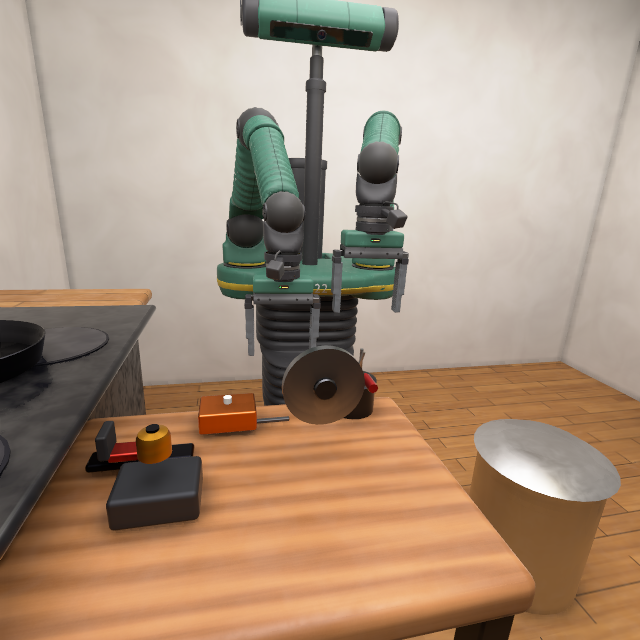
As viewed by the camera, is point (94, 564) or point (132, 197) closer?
point (94, 564)

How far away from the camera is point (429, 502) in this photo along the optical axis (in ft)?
2.012

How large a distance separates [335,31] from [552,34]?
7.550 feet

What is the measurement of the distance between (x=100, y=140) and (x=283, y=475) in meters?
2.196

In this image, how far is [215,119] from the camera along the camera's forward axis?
2.182 m

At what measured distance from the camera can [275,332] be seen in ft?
3.991

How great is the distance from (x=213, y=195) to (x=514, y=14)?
2123 millimetres

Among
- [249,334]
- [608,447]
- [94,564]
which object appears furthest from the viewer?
[608,447]

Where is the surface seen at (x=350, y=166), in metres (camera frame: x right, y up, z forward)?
(0.189, 0.953, 2.419)

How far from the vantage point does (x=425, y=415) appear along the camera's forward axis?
2.352 metres

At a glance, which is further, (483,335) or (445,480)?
(483,335)

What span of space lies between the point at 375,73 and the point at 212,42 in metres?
0.924

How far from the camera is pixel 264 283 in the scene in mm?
710

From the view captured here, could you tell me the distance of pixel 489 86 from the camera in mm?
2456

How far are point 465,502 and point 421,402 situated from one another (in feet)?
6.387

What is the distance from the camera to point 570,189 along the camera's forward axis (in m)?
2.802

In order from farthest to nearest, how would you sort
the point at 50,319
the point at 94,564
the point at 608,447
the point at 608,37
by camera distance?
the point at 608,37 > the point at 608,447 > the point at 50,319 > the point at 94,564

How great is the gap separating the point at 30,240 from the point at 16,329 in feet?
4.581

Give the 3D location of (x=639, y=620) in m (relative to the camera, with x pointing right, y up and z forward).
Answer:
(1.008, -0.948, 1.229)

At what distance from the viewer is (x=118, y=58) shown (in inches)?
78.91

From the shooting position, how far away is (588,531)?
115.1 cm

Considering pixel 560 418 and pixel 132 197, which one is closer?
pixel 132 197

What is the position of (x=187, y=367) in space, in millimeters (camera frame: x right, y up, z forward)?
(-879, -315, 2584)
